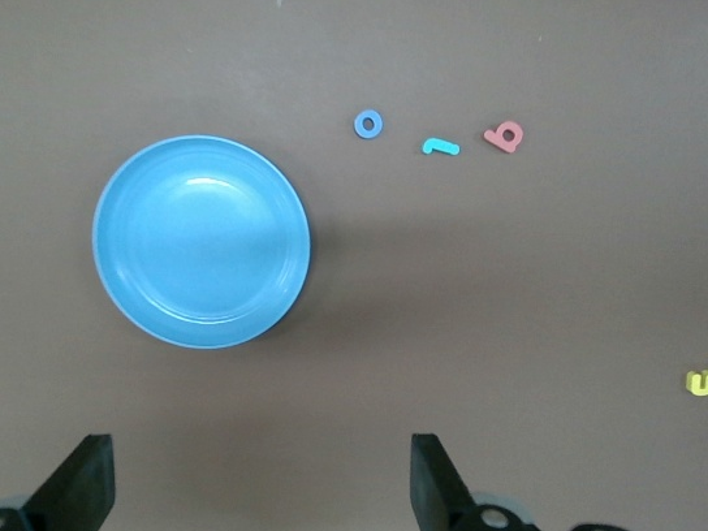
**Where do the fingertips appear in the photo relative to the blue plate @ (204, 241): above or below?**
Below

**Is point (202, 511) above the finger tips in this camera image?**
No

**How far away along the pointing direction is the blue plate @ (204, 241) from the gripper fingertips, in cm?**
31.7 centimeters

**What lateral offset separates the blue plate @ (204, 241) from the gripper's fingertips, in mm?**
Left by 76 millimeters

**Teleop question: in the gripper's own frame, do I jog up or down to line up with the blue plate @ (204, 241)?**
Up

